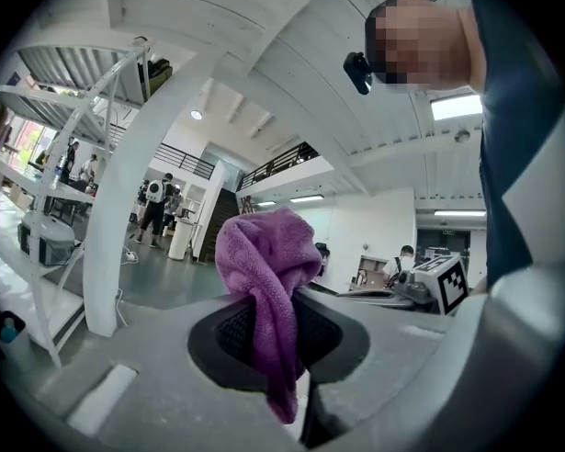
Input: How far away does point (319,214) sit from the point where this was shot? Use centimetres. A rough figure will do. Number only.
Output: 397
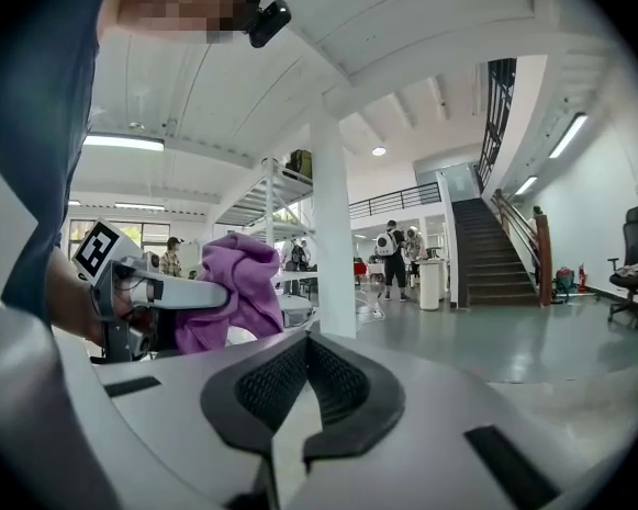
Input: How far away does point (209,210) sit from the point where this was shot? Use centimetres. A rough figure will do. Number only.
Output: 455
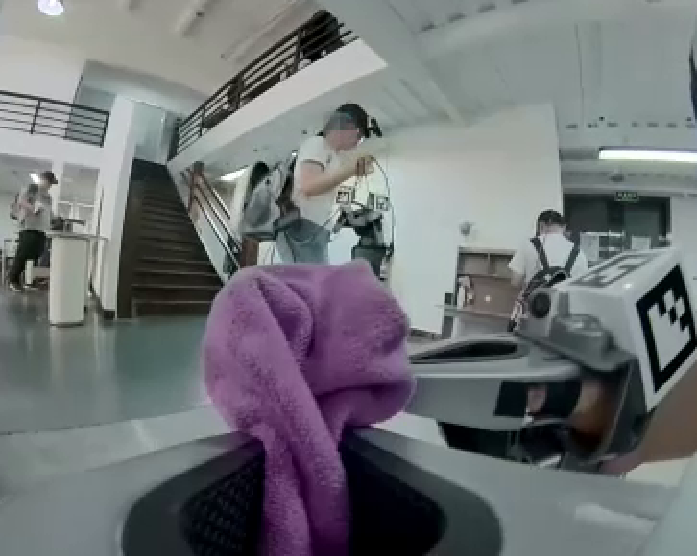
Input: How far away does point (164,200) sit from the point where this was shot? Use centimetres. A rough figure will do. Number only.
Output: 426
